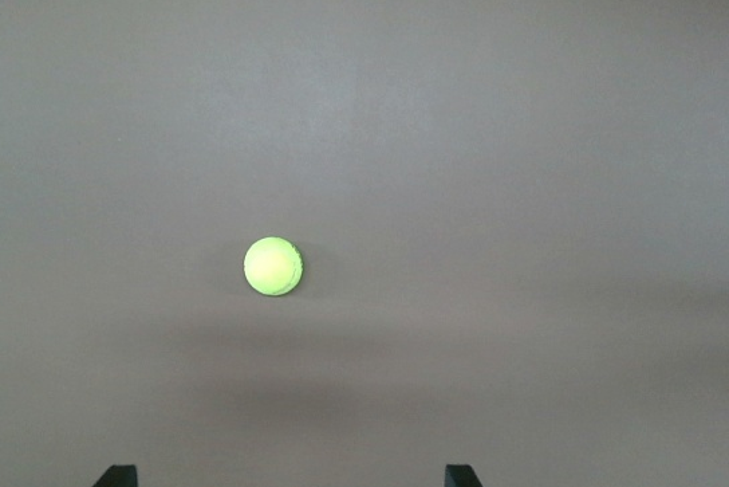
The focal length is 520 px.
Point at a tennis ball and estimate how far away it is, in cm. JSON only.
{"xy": [275, 267], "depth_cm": 56.7}
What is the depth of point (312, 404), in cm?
64.3
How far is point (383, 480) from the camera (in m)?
0.659
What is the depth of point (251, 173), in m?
0.600
